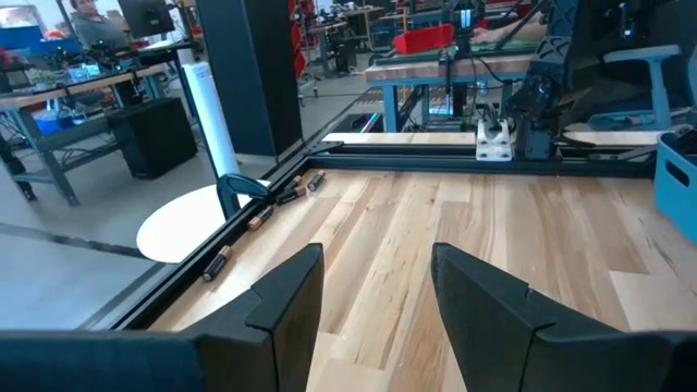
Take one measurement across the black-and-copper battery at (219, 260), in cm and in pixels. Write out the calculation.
Real size ≈ 4.8 cm
Edges: (204, 280), (230, 248)
Size in the image = √((230 - 204)² + (280 - 248)²) = 41 px
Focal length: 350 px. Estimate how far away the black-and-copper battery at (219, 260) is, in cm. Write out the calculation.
Depth = focal length · real size / size in the image = 350 · 4.8 / 41 = 41.0 cm
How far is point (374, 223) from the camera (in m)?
0.448
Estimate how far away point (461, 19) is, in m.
1.261
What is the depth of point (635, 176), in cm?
46.0
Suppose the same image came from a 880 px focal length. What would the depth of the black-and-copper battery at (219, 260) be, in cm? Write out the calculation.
Depth = focal length · real size / size in the image = 880 · 4.8 / 41 = 103.0 cm
